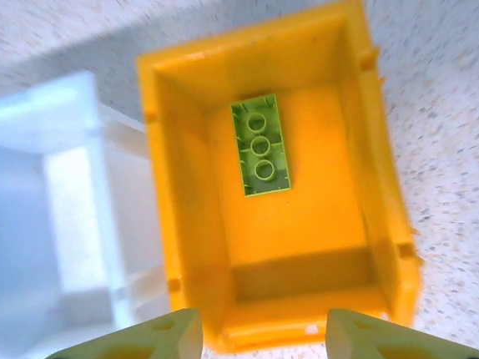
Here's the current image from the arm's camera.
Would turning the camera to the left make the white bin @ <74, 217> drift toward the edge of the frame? no
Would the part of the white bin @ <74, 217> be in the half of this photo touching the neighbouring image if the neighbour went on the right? no
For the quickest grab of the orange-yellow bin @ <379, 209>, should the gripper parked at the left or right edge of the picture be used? right
